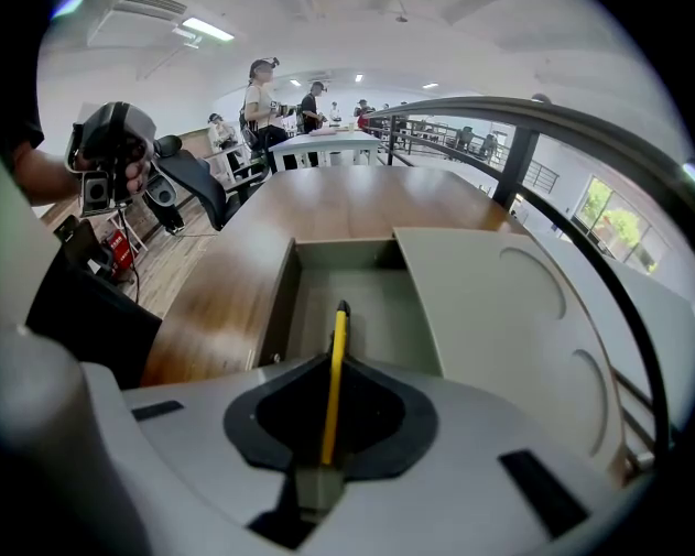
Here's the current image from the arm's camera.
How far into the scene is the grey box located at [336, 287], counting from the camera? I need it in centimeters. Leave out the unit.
16.1
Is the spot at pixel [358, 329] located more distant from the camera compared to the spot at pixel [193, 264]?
no
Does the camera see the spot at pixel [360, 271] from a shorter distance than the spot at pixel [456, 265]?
no
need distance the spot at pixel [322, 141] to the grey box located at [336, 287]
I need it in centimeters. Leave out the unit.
133.2
